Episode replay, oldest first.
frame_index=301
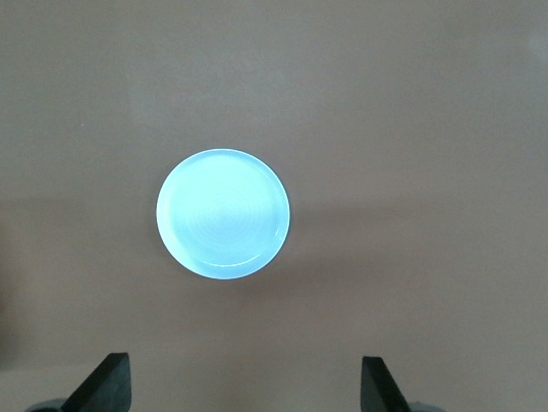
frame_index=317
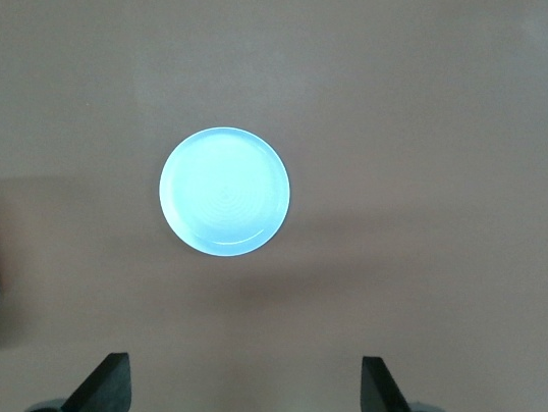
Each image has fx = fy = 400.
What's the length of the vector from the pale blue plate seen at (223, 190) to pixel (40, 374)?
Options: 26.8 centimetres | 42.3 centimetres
42.3 centimetres
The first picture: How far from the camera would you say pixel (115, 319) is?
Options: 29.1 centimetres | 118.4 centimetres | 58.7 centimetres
58.7 centimetres
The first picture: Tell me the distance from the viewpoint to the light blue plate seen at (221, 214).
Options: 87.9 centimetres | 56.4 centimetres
56.4 centimetres
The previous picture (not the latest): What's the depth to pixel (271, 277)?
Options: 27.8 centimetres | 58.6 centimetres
58.6 centimetres
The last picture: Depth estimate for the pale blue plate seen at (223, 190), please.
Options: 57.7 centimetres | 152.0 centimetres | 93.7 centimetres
57.7 centimetres
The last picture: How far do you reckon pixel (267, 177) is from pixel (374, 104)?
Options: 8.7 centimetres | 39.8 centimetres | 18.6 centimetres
18.6 centimetres
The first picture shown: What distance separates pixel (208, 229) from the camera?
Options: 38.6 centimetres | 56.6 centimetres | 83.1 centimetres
56.6 centimetres
